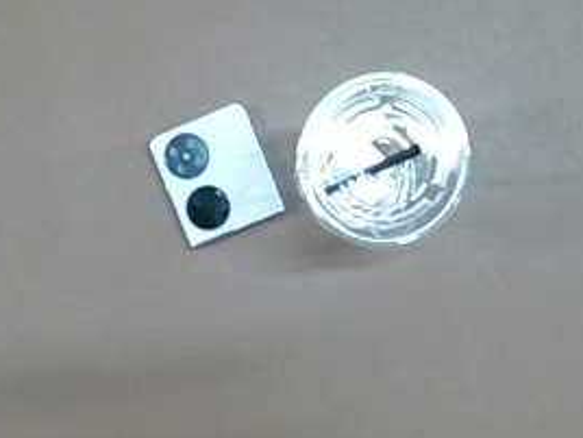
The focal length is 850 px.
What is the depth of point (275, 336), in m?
0.638
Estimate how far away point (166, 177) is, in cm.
61.8
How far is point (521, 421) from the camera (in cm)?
64.3
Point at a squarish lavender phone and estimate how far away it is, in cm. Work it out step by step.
Pixel: (218, 179)
Edges: (194, 121), (239, 230)
Size in the image = √((239 − 194)² + (230 − 121)²) = 118 px
Actual size ≈ 8.5 cm
Depth = focal length × actual size ÷ size in the image = 850 × 8.5 ÷ 118 = 61.2 cm
